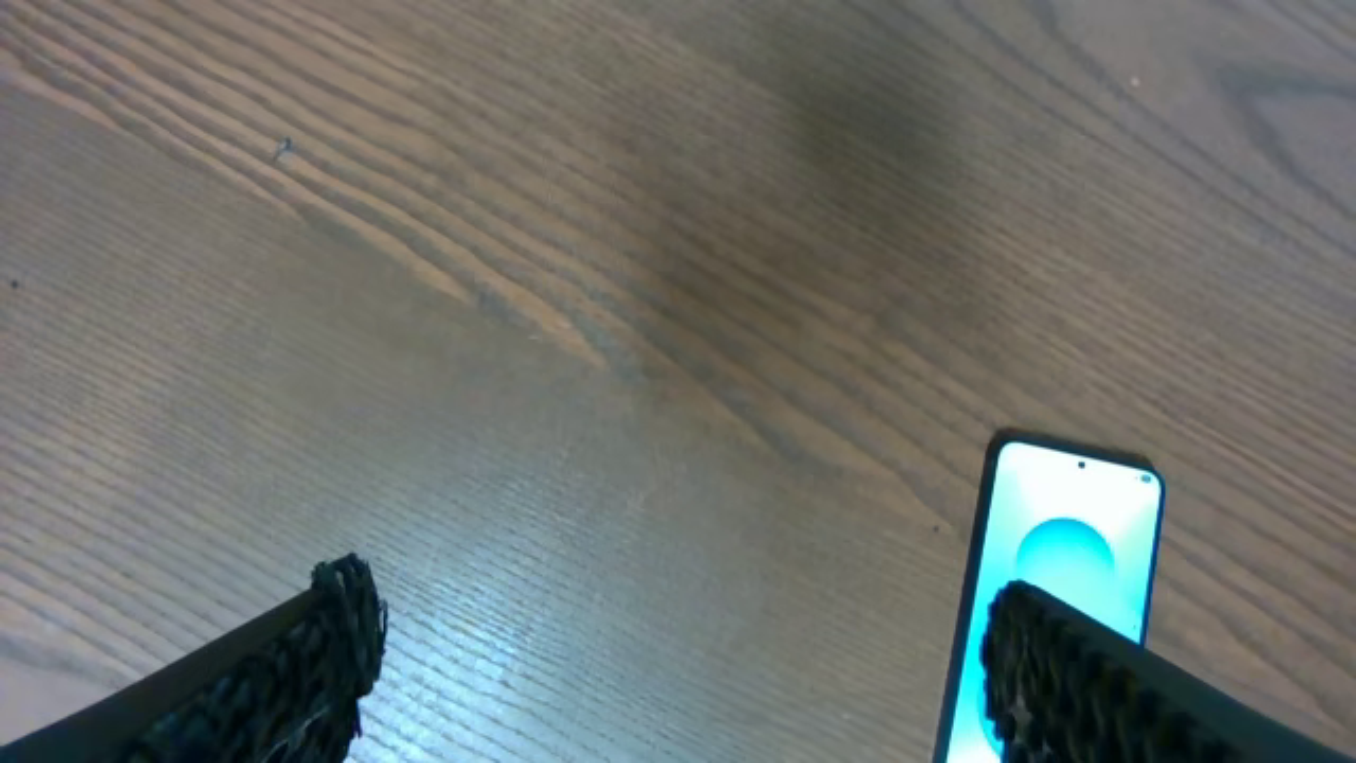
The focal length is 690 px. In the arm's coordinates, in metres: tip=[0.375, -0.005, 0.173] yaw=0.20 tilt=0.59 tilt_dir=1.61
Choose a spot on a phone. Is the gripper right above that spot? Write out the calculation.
Phone: pixel (1071, 497)
Where the gripper would land: (630, 524)
Gap right in the picture ≈ 0.182 m
Gap up in the picture ≈ 0.012 m
Picture right, in the arm's axes = (cos(yaw), sin(yaw)) = (cos(0.20), sin(0.20)) = (0.980, 0.199)
Picture up, in the arm's axes = (-sin(yaw), cos(yaw)) = (-0.199, 0.980)
Move = gap right × picture right + gap up × picture up = 0.182 × (0.980, 0.199) + 0.012 × (-0.199, 0.980) = (0.176, 0.048) m
Goal = tip + move = (0.375, -0.005) + (0.176, 0.048) = (0.551, 0.043) m
Distance to move = √(0.176² + 0.048²) = 0.182 m
Lined up (within 0.02 m)? 0.182 ≥ 0.02, so no
